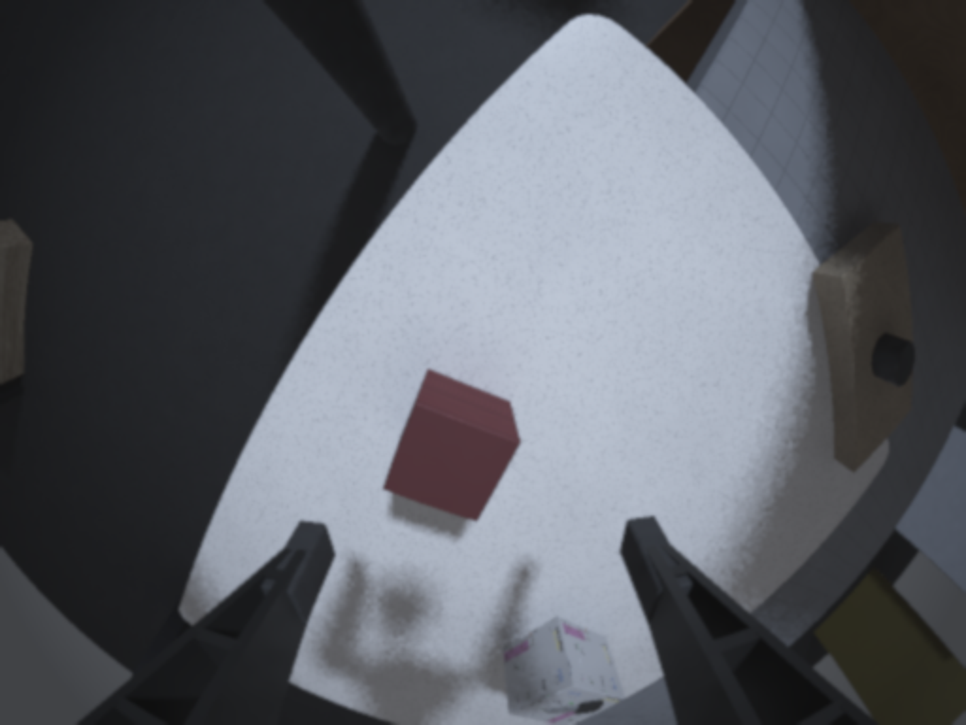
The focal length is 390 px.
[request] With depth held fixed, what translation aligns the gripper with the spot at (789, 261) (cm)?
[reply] 17.4 cm to the right / 8.9 cm up
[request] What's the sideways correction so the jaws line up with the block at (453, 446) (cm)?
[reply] 0.9 cm to the left
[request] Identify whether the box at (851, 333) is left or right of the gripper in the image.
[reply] right
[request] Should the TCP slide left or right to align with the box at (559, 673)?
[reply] right
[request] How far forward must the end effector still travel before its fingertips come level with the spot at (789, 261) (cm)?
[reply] 8.9 cm
